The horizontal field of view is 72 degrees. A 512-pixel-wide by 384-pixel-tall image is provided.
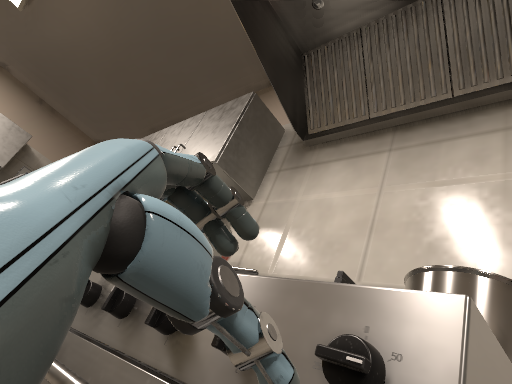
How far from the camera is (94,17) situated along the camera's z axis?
2784 mm

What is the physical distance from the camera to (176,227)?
0.111m

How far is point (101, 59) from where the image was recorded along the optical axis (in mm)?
3176

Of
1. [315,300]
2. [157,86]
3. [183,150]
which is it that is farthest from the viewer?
[157,86]

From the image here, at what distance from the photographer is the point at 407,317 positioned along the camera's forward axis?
26.4 centimetres

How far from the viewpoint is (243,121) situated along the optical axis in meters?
1.844

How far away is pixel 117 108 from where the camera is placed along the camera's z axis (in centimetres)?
374.0

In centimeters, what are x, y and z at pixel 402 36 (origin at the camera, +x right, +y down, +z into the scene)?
(61.5, -65.2, 146.5)

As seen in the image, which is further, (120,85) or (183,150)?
(120,85)

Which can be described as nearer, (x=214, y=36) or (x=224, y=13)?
(x=224, y=13)

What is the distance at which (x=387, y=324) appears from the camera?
0.886 ft

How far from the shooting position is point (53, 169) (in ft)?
0.311

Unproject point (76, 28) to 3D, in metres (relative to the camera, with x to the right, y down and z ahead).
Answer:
(-1.525, -1.389, 2.966)

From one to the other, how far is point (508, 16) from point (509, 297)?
1066mm

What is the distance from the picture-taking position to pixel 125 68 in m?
3.152

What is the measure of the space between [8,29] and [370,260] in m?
3.917

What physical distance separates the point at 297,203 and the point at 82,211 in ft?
5.048

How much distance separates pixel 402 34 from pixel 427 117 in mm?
369

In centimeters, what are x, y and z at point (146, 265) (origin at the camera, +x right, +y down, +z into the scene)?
(-3.3, 2.2, 10.4)

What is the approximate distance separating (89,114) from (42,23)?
115.1cm

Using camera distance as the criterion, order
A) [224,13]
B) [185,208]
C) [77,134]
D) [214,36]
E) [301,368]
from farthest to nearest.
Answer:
1. [77,134]
2. [214,36]
3. [224,13]
4. [301,368]
5. [185,208]

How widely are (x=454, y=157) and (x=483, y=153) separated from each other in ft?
0.288

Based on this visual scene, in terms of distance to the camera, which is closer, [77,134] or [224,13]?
[224,13]
